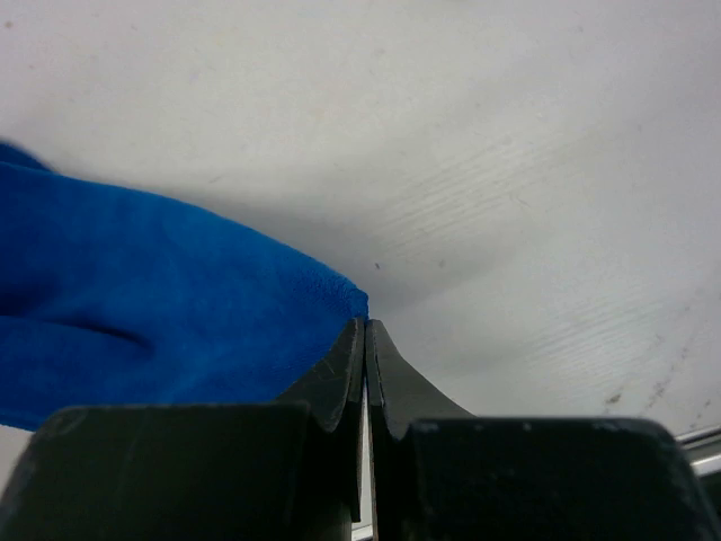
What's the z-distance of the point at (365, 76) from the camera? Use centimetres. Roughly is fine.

30 cm

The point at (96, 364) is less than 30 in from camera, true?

yes

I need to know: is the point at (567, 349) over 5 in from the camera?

yes

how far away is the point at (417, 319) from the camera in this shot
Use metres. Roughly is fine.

0.29 m

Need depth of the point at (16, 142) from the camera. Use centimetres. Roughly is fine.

38 cm

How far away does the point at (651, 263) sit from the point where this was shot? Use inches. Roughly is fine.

10 in

